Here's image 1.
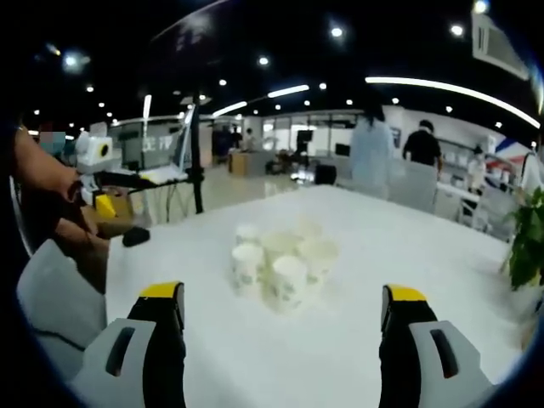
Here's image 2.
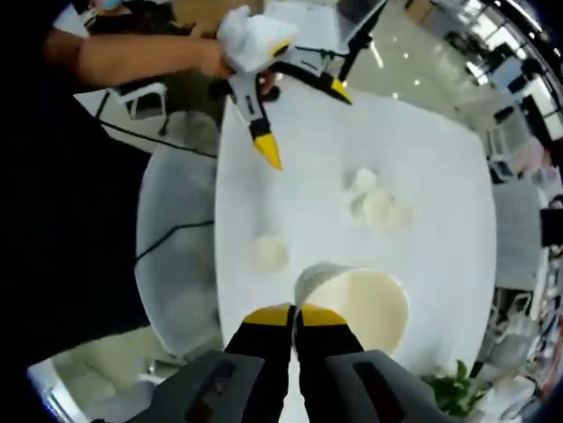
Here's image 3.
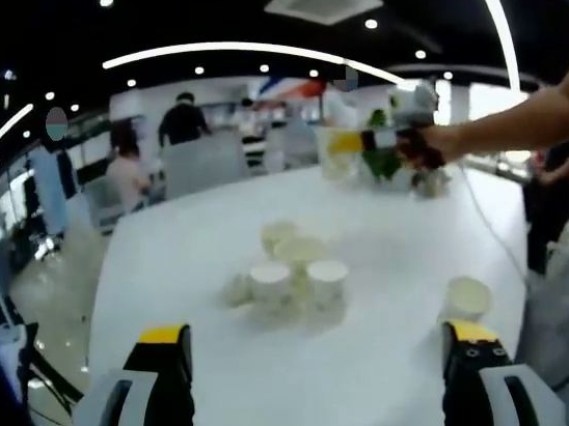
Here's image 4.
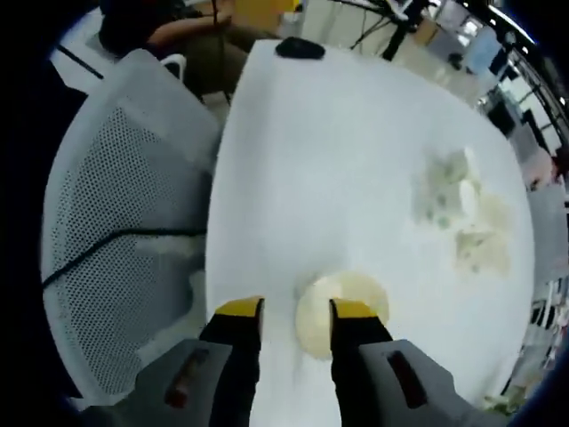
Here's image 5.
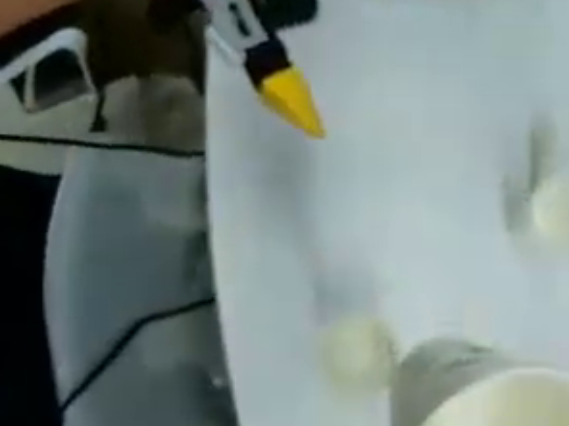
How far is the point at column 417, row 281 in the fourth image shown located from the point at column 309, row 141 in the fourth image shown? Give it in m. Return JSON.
{"result_m": 0.23}
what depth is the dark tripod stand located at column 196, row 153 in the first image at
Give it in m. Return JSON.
{"result_m": 0.66}
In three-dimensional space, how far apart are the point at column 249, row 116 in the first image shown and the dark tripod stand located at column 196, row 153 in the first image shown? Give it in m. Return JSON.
{"result_m": 5.26}
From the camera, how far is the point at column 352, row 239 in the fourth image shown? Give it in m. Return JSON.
{"result_m": 0.21}
